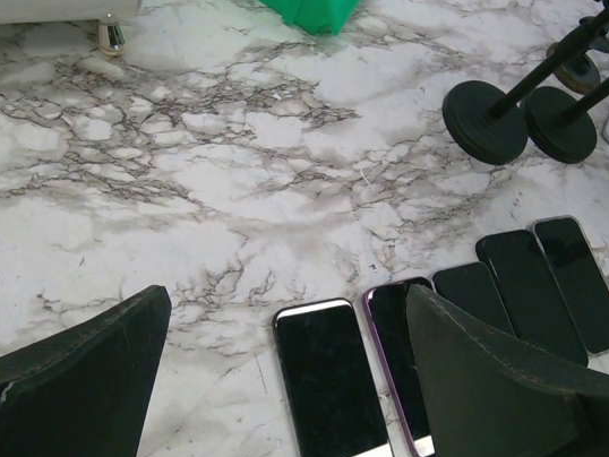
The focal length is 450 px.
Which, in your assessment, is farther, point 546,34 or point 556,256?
point 546,34

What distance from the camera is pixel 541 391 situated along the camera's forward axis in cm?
6.4

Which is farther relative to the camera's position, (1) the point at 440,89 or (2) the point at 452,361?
(1) the point at 440,89

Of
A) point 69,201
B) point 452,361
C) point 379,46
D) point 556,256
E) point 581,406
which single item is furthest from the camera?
point 379,46

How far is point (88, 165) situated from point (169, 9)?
0.646 feet

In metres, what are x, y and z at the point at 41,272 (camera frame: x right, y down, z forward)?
(-0.188, 0.031, 0.316)

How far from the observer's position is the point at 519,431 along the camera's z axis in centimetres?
7.2

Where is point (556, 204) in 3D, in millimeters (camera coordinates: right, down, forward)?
(299, -29, 521)

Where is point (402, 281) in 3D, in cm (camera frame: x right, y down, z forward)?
(8.8, 4.8, 39.8)

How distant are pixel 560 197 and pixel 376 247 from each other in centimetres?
27.2

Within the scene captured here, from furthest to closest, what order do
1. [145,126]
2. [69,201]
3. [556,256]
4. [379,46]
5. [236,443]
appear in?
[379,46], [556,256], [145,126], [69,201], [236,443]

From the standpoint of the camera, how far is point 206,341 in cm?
33.3

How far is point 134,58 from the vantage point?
414 millimetres

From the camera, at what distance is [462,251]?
44.5cm

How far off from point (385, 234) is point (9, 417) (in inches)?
14.80

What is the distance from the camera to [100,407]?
10.0 centimetres

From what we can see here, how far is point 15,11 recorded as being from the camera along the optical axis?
0.314 meters

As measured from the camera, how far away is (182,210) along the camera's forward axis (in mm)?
368

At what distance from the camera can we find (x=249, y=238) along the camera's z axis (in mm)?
378

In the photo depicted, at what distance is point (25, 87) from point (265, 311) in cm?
27.1

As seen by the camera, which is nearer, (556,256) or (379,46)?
(556,256)

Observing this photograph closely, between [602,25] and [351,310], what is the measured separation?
33.4 centimetres

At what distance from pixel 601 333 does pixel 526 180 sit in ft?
0.608
